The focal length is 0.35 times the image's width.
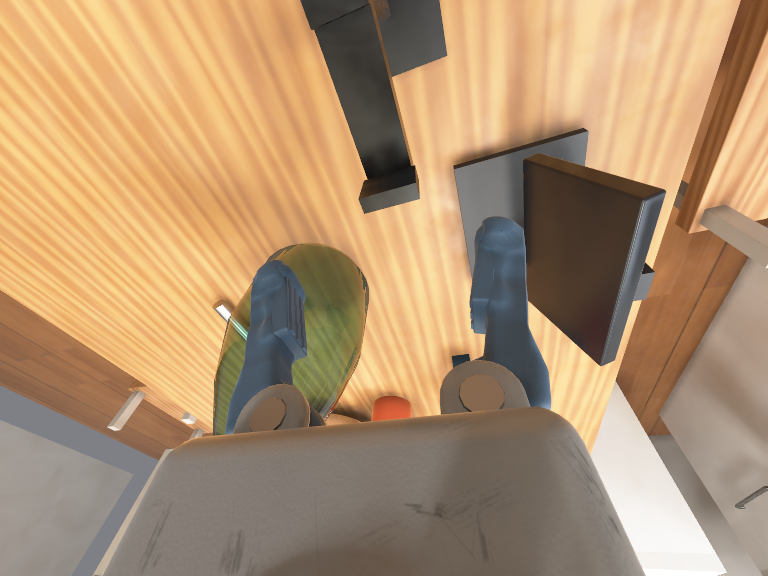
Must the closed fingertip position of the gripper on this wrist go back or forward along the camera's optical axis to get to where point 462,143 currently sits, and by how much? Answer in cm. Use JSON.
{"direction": "forward", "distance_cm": 17.1}

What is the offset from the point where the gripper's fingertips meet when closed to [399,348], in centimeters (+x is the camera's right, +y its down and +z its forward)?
(2.8, 11.8, 39.7)

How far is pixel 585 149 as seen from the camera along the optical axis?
0.904ft

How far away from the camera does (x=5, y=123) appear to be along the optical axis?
1.019ft

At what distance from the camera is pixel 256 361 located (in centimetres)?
8.8

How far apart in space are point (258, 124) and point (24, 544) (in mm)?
5253

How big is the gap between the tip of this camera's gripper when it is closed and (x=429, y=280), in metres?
0.298

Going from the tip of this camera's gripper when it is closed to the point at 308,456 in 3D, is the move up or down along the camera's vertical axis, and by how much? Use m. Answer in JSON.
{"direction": "down", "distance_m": 0.038}

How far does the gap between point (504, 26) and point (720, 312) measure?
194.7 cm

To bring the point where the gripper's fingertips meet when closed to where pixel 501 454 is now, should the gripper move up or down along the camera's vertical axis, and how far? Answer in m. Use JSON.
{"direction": "down", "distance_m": 0.034}

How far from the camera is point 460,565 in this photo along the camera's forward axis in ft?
0.111

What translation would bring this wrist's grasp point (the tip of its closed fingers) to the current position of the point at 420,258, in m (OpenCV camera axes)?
(0.049, -0.028, 0.267)

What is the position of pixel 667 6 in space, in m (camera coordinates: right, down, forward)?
(0.213, -0.212, 0.222)

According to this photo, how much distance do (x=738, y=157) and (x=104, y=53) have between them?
0.929 metres

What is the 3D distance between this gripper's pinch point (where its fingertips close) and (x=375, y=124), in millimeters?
68

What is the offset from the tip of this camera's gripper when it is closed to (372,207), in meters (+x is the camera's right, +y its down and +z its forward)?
(-0.005, -0.028, 0.020)

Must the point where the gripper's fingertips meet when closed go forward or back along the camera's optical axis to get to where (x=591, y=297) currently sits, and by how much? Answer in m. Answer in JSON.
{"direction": "forward", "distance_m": 0.121}

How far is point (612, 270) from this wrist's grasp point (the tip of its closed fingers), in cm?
18.6

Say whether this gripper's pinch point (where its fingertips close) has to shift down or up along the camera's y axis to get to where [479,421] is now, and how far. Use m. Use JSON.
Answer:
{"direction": "down", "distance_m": 0.032}

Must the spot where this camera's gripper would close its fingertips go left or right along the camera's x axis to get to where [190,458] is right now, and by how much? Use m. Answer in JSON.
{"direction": "left", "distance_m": 0.033}
